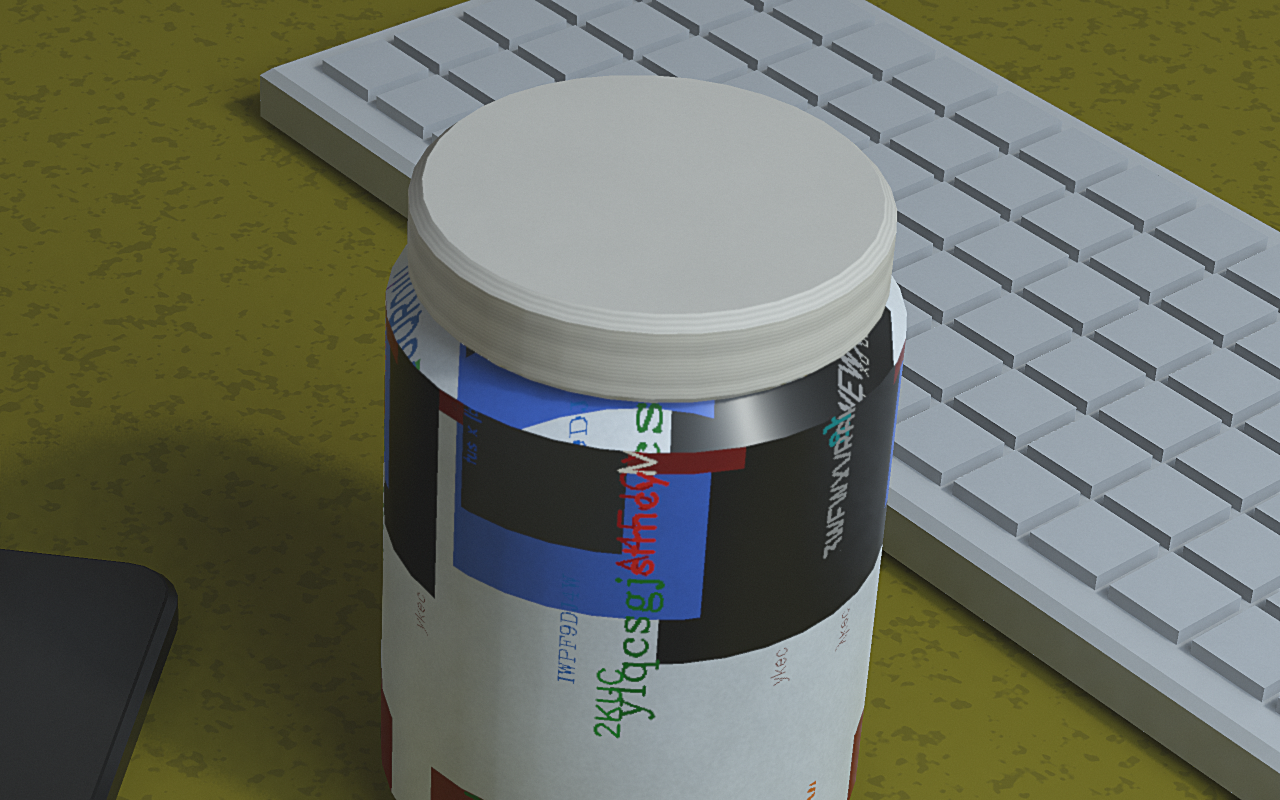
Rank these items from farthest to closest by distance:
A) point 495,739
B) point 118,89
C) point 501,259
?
point 118,89 → point 495,739 → point 501,259

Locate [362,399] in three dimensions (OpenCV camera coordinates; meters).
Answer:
(-0.053, 0.000, 0.656)

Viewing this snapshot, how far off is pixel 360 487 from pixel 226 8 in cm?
18.8

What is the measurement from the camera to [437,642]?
52.1 cm

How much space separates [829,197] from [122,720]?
15.0cm

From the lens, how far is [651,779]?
51.9 centimetres

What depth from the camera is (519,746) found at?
0.52 metres

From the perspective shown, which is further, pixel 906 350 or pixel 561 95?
pixel 906 350

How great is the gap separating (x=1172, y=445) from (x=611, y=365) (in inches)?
7.01

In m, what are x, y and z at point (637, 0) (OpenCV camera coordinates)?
(-0.001, -0.089, 0.765)

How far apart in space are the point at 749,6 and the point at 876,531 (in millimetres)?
259

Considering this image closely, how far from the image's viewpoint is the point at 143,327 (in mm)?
672

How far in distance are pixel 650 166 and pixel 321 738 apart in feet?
0.40

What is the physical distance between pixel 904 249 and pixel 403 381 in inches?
7.67

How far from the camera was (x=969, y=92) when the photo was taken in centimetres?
73.2

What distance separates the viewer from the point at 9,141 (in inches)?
28.67

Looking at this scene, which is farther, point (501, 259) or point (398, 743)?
point (398, 743)

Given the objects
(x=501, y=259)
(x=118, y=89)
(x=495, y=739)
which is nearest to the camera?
(x=501, y=259)

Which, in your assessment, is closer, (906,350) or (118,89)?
(906,350)

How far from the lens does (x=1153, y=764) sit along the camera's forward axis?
578 mm

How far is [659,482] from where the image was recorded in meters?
0.49

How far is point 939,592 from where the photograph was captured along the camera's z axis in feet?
2.02

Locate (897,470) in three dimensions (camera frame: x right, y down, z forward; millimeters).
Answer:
(46, 13, 621)
